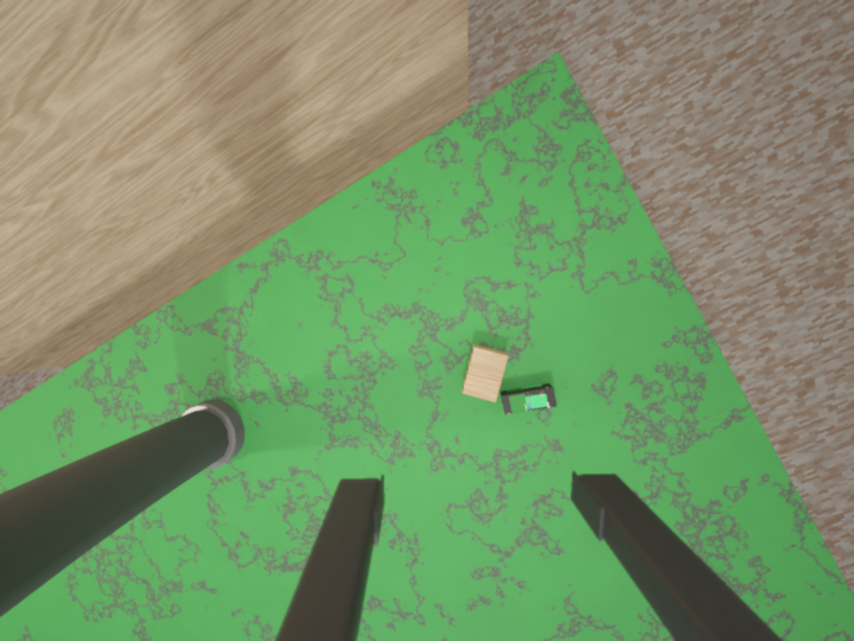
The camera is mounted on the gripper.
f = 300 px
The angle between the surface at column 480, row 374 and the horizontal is 0°.
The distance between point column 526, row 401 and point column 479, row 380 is 57 mm.
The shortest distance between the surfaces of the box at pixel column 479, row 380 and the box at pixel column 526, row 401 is 4 mm.
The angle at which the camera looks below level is 81°.
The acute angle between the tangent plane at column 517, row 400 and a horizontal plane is 1°.
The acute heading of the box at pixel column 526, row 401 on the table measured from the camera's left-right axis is 12°.
